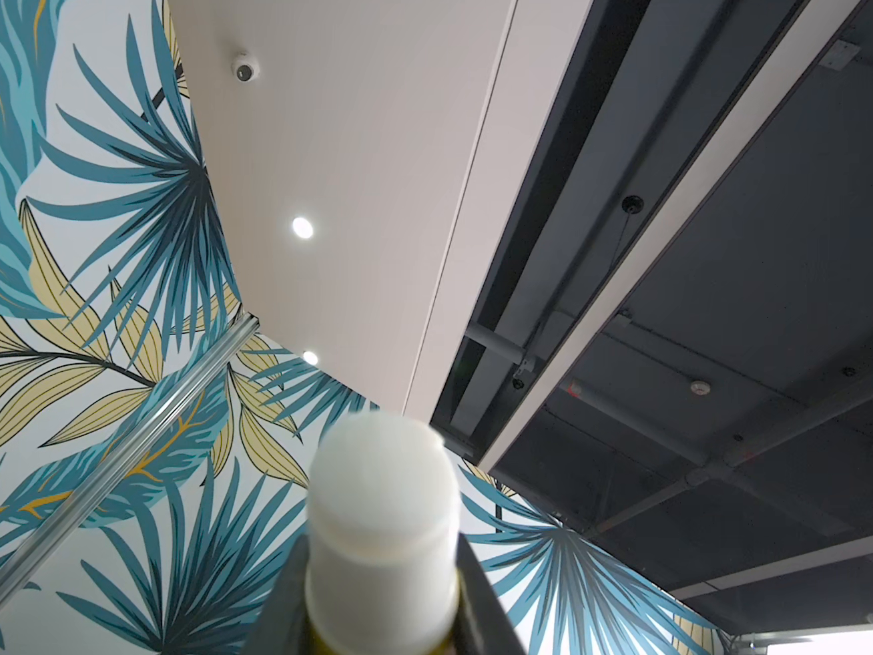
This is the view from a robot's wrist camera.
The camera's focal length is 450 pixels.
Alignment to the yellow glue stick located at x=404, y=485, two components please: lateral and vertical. Right by 4 mm and up by 37 mm
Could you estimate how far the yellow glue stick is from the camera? 64 mm
